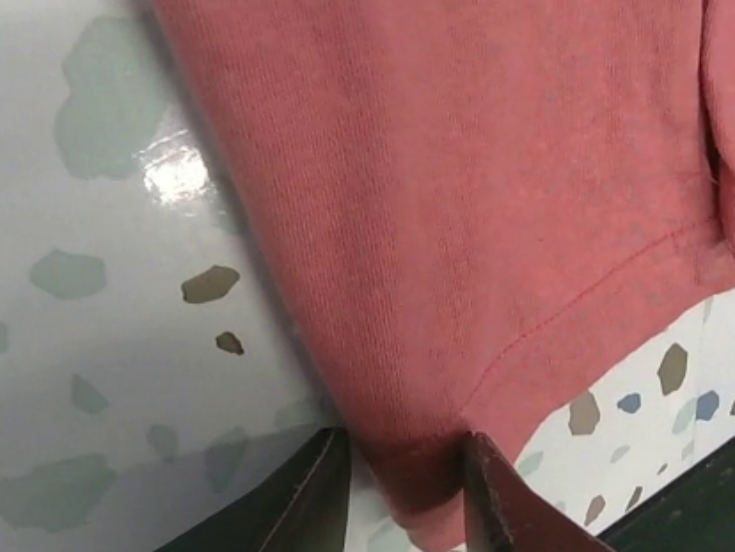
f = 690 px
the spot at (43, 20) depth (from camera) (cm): 10.3
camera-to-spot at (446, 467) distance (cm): 14.7
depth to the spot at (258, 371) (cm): 13.6
